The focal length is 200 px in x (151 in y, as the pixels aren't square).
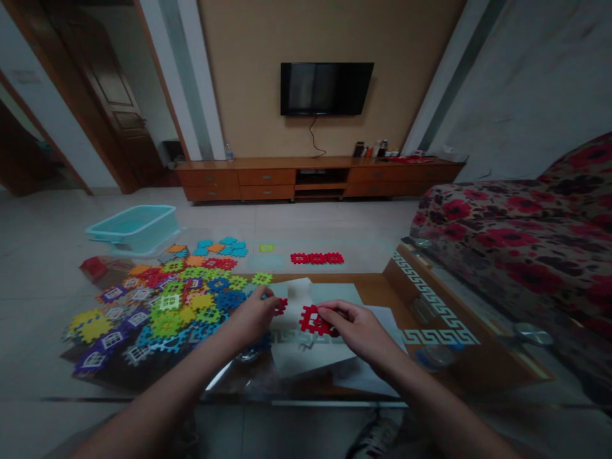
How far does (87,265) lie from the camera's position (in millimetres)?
918

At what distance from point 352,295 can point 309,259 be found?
0.573 feet

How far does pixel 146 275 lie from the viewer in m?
0.506

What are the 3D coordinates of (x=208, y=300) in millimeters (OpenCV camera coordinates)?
(-240, 229, 451)

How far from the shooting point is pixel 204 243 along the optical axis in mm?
682

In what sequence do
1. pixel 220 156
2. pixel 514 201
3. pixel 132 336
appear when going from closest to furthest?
pixel 132 336 < pixel 514 201 < pixel 220 156

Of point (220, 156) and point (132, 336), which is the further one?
point (220, 156)

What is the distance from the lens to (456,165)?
2016 millimetres

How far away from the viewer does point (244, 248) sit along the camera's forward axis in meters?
0.666

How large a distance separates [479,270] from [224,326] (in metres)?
1.135

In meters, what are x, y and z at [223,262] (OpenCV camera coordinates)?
(-0.263, 0.137, 0.591)

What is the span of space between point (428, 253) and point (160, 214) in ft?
4.959

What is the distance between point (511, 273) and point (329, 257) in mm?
735

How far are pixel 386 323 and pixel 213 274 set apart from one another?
67.6 centimetres

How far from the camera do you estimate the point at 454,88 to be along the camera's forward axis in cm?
172.9

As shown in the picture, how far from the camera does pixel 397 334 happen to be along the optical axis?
0.760 metres

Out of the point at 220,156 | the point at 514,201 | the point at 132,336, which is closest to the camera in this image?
the point at 132,336

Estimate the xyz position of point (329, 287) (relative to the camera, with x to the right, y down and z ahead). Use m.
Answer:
(0.061, 0.213, 0.567)

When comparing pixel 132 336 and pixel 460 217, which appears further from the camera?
pixel 460 217

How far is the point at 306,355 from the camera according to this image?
1.860 feet

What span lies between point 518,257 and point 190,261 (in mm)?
1180

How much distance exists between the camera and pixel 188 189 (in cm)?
166.4
